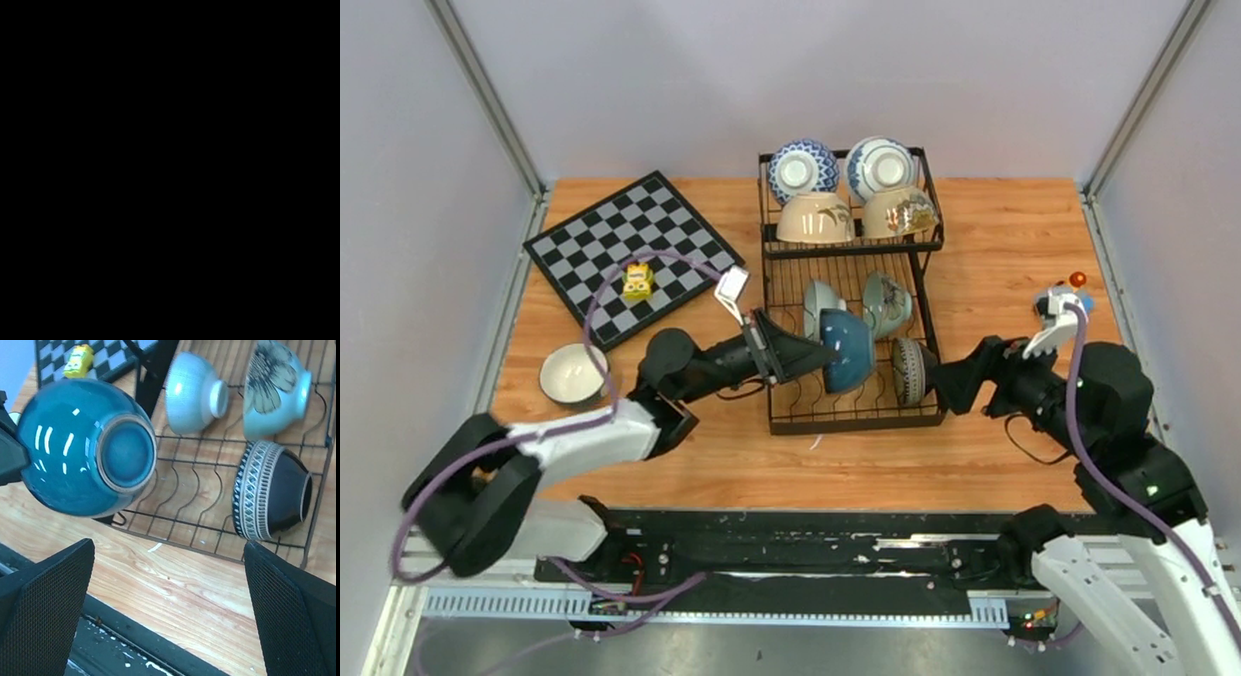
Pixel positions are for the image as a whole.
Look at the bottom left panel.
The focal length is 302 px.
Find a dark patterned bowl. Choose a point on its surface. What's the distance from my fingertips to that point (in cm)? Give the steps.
Where the fingertips would meet: pixel (168, 546), depth ≈ 14.9 cm
Dark patterned bowl: pixel (271, 490), depth ≈ 28.4 cm
Forward = object depth − fingertip depth = 28.4 − 14.9 = 13.5 cm
Right of the fingertips ≈ 9.3 cm
Down from the fingertips ≈ -3.5 cm
Total distance = √(forward² + right² + down²) = √(13.5² + 9.3² + (-3.5)²) = 16.8 cm
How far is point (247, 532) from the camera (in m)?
0.31
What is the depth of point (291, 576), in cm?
9.5
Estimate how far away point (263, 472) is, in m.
0.29
